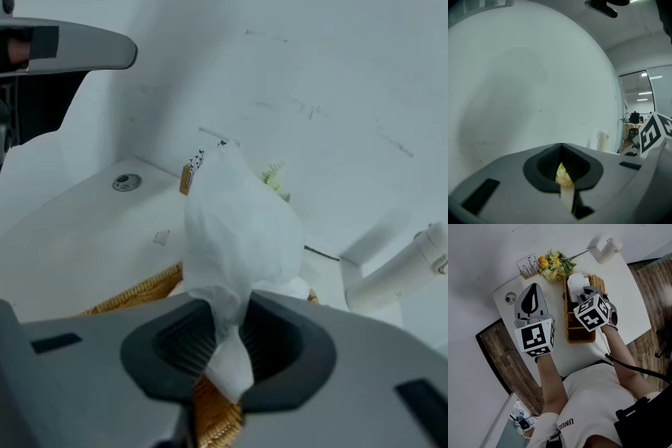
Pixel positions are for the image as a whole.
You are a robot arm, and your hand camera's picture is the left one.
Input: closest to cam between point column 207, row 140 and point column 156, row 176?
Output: point column 207, row 140
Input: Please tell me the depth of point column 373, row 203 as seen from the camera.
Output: approx. 0.217 m
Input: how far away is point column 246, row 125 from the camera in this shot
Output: approx. 0.242 m
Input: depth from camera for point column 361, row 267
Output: approx. 0.299 m
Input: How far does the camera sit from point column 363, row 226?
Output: approx. 0.249 m
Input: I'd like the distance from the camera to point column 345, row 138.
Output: approx. 0.185 m
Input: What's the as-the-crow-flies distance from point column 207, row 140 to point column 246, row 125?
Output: approx. 0.081 m
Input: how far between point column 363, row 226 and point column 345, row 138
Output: approx. 0.167 m
